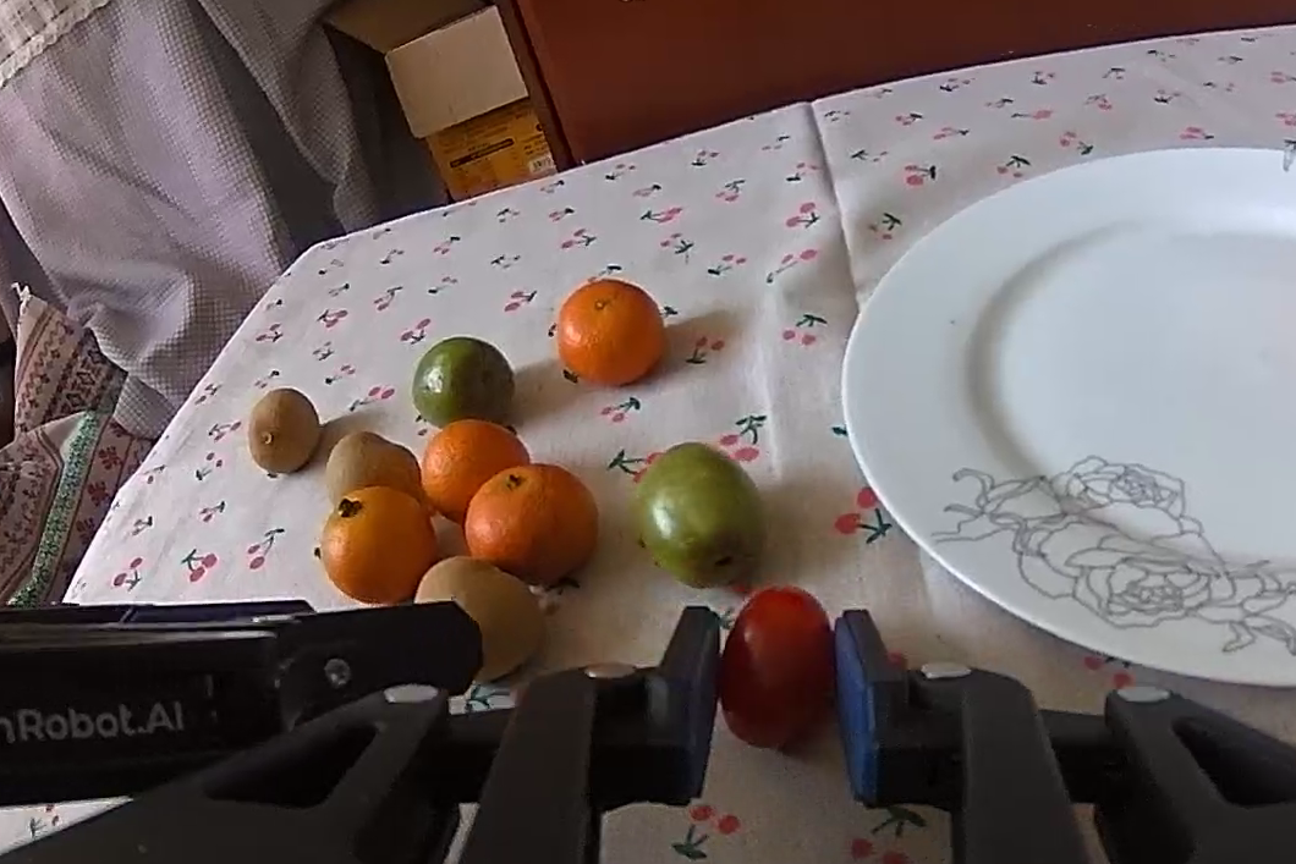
### Does sliding the orange seen at (528, 523) across to the cardboard box seen at (440, 43) bring it closer to the camera or take it farther from the camera?
farther

### Compared with the green fruit seen at (698, 507), is the cardboard box seen at (440, 43) further right or left in the photo?
left

### Is the width of the green fruit seen at (698, 507) too great for fingers that open to 1.3 centimeters? Reply YES or NO.
YES

### To get the cardboard box seen at (440, 43) onto the green fruit seen at (698, 507), is the required image direction down or up?
down

### To get the orange seen at (528, 523) onto the cardboard box seen at (440, 43), is the required image direction down or up?
up

